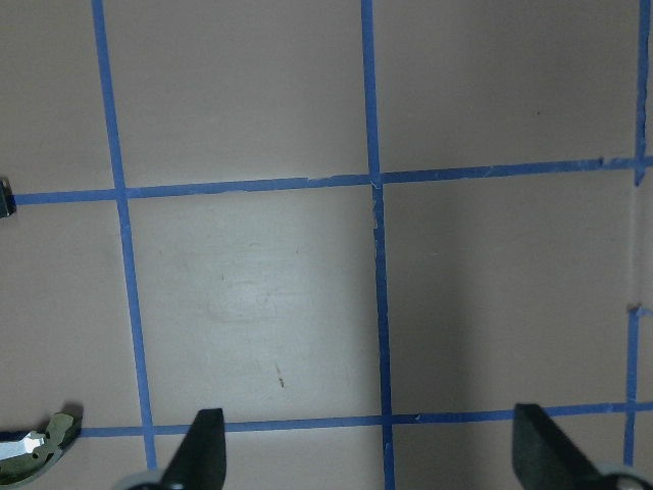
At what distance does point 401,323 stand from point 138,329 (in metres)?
0.259

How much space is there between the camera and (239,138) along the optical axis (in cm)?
43.8

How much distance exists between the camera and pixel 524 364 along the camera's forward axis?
18.31 inches

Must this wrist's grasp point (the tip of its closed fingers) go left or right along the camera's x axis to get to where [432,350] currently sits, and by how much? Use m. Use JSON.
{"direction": "right", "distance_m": 0.089}

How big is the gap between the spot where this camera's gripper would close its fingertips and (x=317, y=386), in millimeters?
323

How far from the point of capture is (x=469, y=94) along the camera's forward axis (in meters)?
0.429

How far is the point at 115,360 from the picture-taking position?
47.2 cm

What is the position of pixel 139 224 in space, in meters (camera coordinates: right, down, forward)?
(-0.181, -0.022, 0.452)

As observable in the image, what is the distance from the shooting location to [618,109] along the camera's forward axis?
1.405ft

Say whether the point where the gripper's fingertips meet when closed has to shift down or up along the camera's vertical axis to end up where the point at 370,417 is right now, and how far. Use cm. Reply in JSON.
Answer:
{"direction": "down", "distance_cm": 11.4}

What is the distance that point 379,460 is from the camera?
19.00 inches

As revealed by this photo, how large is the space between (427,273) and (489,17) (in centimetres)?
23.6

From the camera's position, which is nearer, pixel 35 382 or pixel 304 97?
pixel 304 97

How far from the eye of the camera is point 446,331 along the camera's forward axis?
46.1 cm

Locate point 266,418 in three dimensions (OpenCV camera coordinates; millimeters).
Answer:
(-63, 173, 478)

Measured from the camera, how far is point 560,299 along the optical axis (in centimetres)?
45.5

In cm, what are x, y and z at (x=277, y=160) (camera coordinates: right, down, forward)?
(-4.9, -8.0, 44.0)

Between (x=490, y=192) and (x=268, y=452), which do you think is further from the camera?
(x=268, y=452)

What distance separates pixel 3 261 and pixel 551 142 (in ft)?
1.748

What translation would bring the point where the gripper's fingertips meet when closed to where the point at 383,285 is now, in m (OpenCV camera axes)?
(0.039, -0.020, 0.296)

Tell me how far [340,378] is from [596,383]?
25.3 centimetres

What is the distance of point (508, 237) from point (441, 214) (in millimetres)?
67

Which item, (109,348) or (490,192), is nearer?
(490,192)

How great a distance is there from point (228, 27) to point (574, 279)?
1.306 feet

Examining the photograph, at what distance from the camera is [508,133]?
0.433 m
